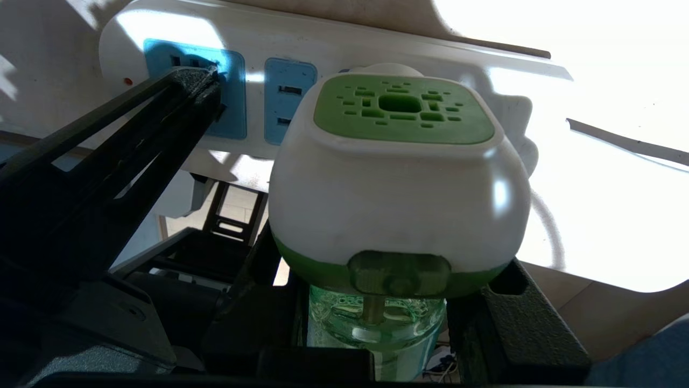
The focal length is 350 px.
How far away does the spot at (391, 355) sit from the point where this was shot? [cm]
9.4

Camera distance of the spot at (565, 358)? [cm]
6.5

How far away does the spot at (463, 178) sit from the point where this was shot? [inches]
2.5

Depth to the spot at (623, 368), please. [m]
1.260

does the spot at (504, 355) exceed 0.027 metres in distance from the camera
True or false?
true

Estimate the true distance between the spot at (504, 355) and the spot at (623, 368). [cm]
166.7

